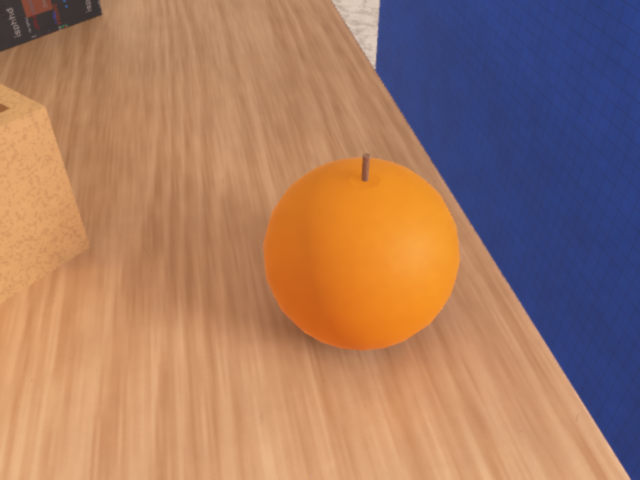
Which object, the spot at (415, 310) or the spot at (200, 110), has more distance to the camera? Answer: Measured from the camera, the farther of the spot at (415, 310) and the spot at (200, 110) is the spot at (200, 110).
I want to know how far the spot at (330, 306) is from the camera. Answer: The spot at (330, 306) sits 21.2 cm from the camera.
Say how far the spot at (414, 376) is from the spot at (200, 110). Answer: Between the spot at (414, 376) and the spot at (200, 110), the distance is 23.6 cm.
